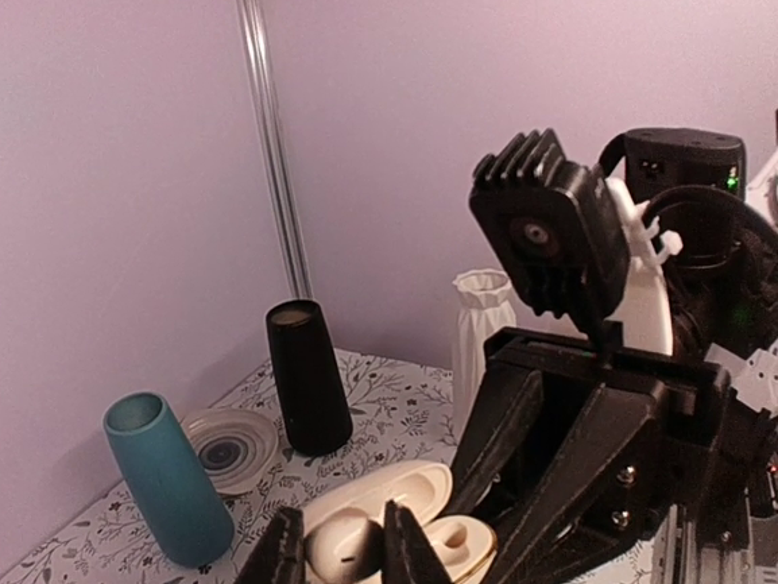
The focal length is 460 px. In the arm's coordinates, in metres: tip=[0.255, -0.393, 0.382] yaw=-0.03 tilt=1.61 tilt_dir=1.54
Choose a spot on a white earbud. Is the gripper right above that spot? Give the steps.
White earbud: pixel (349, 552)
Spot straight below the gripper: (343, 524)
Error right in the picture: about 0.001 m
Error up in the picture: about -0.006 m
Picture right, in the arm's axes = (cos(yaw), sin(yaw)) = (cos(-0.03), sin(-0.03)) = (1.000, -0.030)
Picture up, in the arm's axes = (-sin(yaw), cos(yaw)) = (0.030, 1.000)
Move = error right * picture right + error up * picture up = 0.001 * (1.000, -0.030) + (-0.006) * (0.030, 1.000) = (0.001, -0.006) m
Target = tip + move = (0.255, -0.393) + (0.001, -0.006) = (0.256, -0.399) m
Distance to move = sqrt(0.001^2 + (-0.006)^2) = 0.006 m
Lined up (within 0.02 m)? 0.006 < 0.02, so yes
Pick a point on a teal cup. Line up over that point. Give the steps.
Teal cup: pixel (169, 480)
Spot straight below the gripper: (343, 524)
Error right in the picture: about -0.206 m
Error up in the picture: about 0.238 m
Picture right, in the arm's axes = (cos(yaw), sin(yaw)) = (cos(-0.03), sin(-0.03)) = (1.000, -0.030)
Picture up, in the arm's axes = (-sin(yaw), cos(yaw)) = (0.030, 1.000)
Move = error right * picture right + error up * picture up = -0.206 * (1.000, -0.030) + 0.238 * (0.030, 1.000) = (-0.199, 0.244) m
Target = tip + move = (0.255, -0.393) + (-0.199, 0.244) = (0.056, -0.149) m
Distance to move = sqrt((-0.199)^2 + 0.244^2) = 0.315 m
Lined up already (within 0.02 m)? 0.315 >= 0.02, so no
